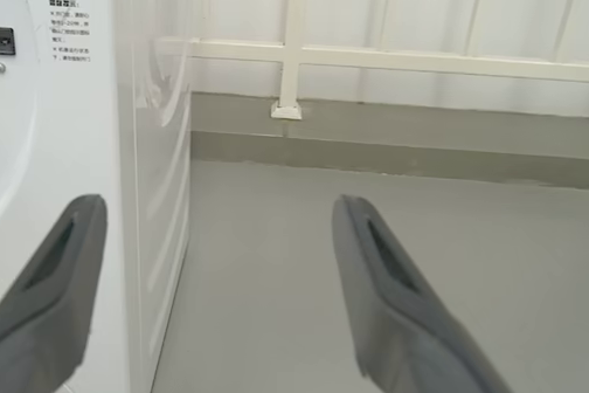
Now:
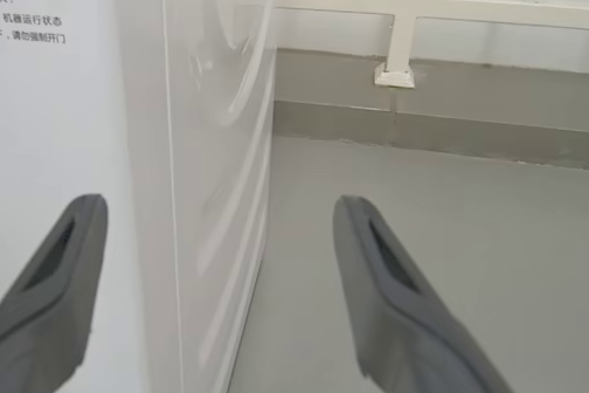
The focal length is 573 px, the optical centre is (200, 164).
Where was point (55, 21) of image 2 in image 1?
[85, 51]
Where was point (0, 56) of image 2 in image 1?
[53, 69]
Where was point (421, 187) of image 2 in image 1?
[310, 194]
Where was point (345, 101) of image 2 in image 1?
[247, 130]
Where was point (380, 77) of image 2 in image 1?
[275, 112]
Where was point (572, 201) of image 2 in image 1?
[422, 200]
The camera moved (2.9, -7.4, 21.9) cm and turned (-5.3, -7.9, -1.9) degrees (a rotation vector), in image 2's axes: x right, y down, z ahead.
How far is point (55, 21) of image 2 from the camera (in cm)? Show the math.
In image 1: (85, 51)
Lens distortion: small
Without the rotation = (85, 51) rotated by (5.3, 7.9, 1.9) degrees = (169, -5)
Parallax in x = 169 - 55 = 114 px
Pixels from centre = 169 - 200 = -31 px
Depth = (focal length * move right - pixels from centre * move ahead) / parallax = (573 * 2.9 - (-31) * 21.9) / 114 = (1661.7 - (-678.9)) / 114 = 2340.6 / 114 = 20.5 cm
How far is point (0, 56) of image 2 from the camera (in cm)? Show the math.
In image 1: (53, 69)
Lens distortion: small
Without the rotation = (53, 69) rotated by (5.3, 7.9, 1.9) degrees = (137, 13)
Parallax in x = 137 - 0 = 137 px
Pixels from centre = 137 - 200 = -63 px
Depth = (focal length * move right - pixels from centre * move ahead) / parallax = (573 * 2.9 - (-63) * 21.9) / 137 = (1661.7 - (-1379.7)) / 137 = 3041.4 / 137 = 22.2 cm
